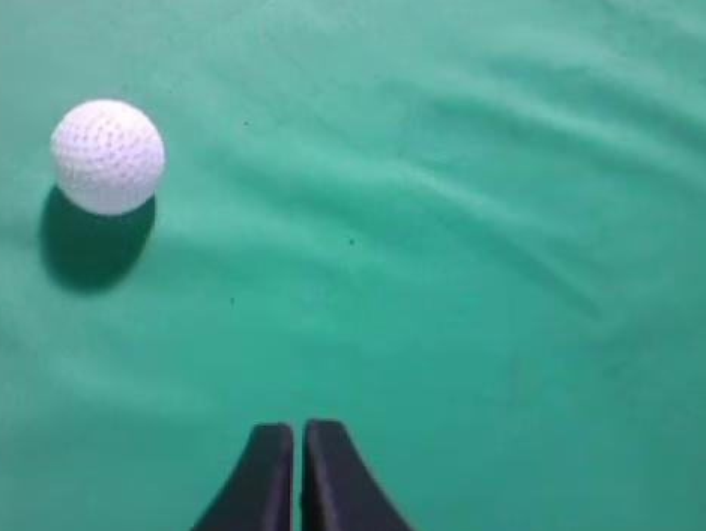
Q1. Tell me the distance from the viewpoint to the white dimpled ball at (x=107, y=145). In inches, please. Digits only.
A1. 9.8

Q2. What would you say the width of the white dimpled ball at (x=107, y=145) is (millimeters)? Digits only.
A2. 37

